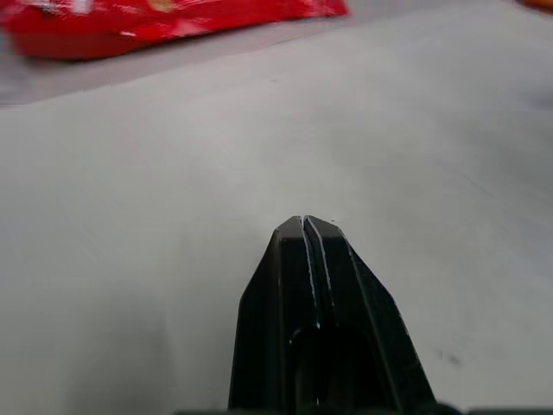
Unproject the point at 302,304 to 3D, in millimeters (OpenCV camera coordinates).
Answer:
(5, 18, 62)

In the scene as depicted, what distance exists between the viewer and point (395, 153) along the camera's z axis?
0.189m

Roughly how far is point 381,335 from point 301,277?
18mm

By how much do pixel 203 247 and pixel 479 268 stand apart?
0.382ft

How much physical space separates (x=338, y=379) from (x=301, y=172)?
12.5 cm

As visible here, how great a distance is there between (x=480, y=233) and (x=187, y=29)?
233 millimetres

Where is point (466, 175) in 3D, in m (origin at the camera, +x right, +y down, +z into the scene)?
(0.100, -0.017, 0.179)

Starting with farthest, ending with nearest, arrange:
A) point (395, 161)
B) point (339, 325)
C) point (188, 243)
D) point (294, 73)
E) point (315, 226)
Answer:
point (294, 73) > point (395, 161) > point (188, 243) > point (315, 226) > point (339, 325)

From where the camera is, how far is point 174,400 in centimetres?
9.8

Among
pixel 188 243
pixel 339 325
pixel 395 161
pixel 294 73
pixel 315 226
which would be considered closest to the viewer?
pixel 339 325

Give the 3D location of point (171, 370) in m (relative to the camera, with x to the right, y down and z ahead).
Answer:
(-0.032, 0.050, 0.103)

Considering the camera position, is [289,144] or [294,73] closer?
[289,144]

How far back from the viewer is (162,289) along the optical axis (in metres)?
0.124

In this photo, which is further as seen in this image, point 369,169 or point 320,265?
point 369,169

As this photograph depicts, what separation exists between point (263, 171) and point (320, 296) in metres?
0.120

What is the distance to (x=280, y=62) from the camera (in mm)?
262

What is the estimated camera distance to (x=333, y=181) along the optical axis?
0.567 ft

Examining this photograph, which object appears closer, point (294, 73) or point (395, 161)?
point (395, 161)

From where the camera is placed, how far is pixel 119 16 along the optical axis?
0.226 m

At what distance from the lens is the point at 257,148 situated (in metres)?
0.190

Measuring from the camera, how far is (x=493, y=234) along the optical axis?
0.154m

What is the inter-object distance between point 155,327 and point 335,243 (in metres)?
0.073

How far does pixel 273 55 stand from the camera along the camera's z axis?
26.9 cm
